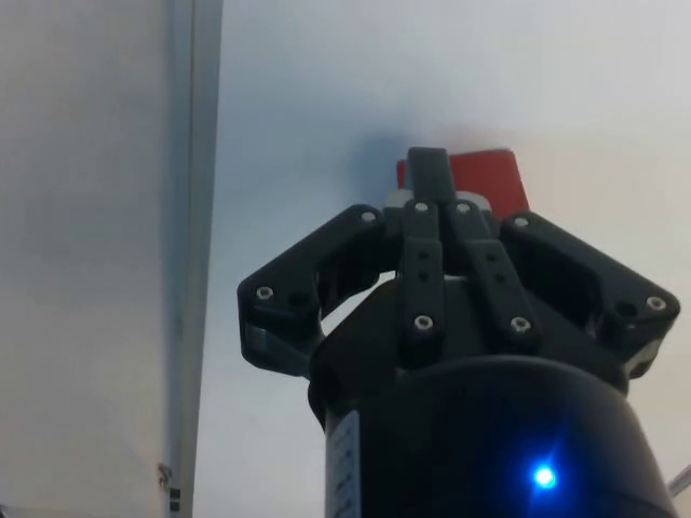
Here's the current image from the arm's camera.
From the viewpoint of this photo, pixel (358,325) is 6 in away.
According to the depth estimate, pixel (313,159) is 11 in from the camera.
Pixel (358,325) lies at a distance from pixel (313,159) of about 6 in.
